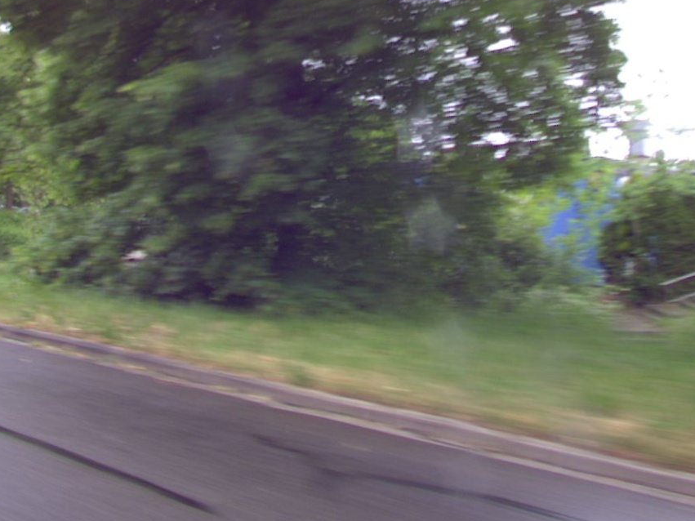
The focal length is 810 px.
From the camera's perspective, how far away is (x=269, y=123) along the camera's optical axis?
28.0 feet

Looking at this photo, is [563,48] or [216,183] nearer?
[216,183]

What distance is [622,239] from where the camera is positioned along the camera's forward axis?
81.4 feet

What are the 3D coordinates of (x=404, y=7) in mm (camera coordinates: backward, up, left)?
(-8161, 2508, -590)

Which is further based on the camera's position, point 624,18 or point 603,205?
point 603,205

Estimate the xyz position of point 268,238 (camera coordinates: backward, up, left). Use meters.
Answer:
(-9.97, 0.26, 0.97)

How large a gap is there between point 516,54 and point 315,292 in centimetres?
536

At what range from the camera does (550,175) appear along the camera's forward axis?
13995 millimetres

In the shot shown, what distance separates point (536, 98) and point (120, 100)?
7286 mm

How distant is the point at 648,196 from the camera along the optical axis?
23.3 metres

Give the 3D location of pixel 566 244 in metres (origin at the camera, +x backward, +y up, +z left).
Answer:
(-21.52, 0.44, -5.67)

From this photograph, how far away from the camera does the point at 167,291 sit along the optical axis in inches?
406

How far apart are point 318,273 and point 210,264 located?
1373 millimetres

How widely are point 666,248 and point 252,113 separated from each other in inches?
716

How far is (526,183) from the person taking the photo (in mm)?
14555

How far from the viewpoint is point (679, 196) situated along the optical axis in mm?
23518

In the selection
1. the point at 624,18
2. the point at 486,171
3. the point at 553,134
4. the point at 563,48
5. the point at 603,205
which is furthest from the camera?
the point at 603,205

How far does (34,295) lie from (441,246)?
5.18 m

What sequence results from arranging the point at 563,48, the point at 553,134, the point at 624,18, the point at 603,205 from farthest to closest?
the point at 603,205
the point at 553,134
the point at 563,48
the point at 624,18

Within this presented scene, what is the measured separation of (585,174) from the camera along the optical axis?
530 inches

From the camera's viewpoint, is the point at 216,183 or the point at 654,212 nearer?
the point at 216,183

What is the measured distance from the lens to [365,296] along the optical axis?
930 centimetres

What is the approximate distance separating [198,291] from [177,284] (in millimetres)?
316
